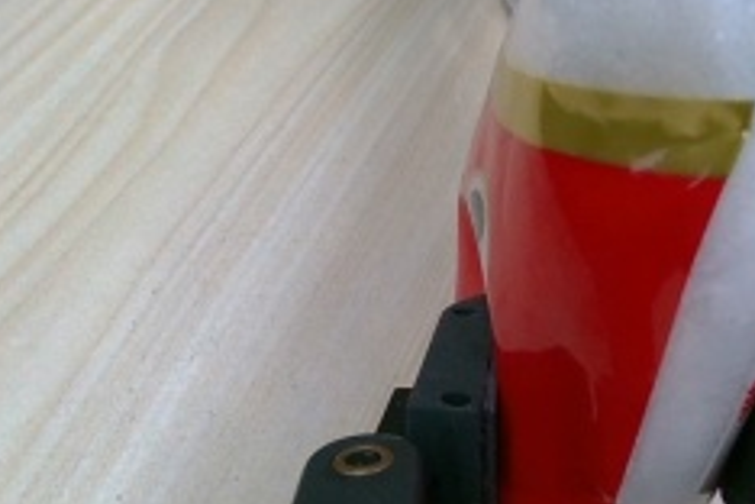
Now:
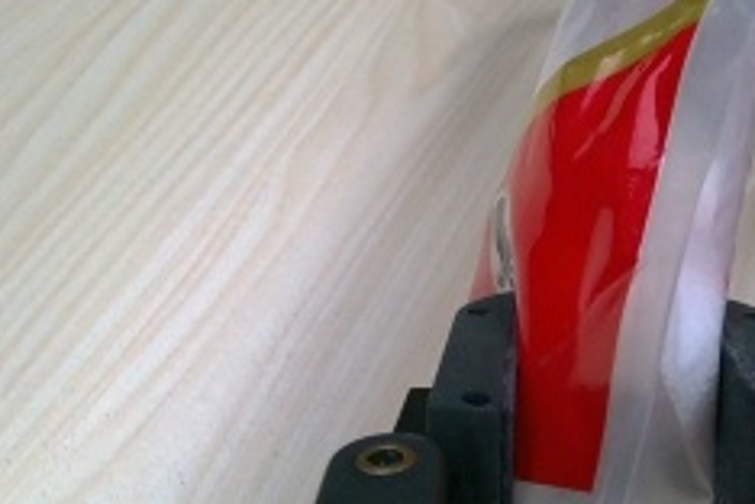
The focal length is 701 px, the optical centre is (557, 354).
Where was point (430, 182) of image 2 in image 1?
[345, 83]
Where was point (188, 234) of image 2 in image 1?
[21, 141]
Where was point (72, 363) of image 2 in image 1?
out of view
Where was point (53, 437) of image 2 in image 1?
out of view
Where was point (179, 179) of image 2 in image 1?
[10, 75]
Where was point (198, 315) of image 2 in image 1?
[30, 240]
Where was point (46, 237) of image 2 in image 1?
out of view
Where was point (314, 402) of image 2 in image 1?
[190, 347]
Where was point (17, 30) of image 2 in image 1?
out of view
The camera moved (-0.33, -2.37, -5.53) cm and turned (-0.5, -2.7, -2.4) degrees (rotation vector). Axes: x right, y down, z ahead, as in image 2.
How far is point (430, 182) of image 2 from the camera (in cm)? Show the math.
In image 1: (345, 83)
Lens distortion: small
Corrected for the turn = (345, 83) rotated by (0.5, 2.7, 2.4) degrees = (391, 72)
Disparity in y = 72 - 182 = -110 px
Pixels from centre = 72 - 354 = -282 px
Depth = (focal length * move down - pixels from centre * move ahead) / disparity = (701 * (-2.37) - (-282) * (-5.53)) / (-110) = (-1661.37 - 1559.46) / (-110) = -3220.83 / (-110) = 29.3 cm
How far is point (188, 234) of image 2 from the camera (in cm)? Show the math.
In image 1: (21, 141)
Lens distortion: small
Corrected for the turn = (21, 141) rotated by (0.5, 2.7, 2.4) degrees = (79, 121)
Disparity in y = 121 - 234 = -113 px
Pixels from centre = 121 - 354 = -233 px
Depth = (focal length * move down - pixels from centre * move ahead) / disparity = (701 * (-2.37) - (-233) * (-5.53)) / (-113) = (-1661.37 - 1288.49) / (-113) = -2949.86 / (-113) = 26.1 cm
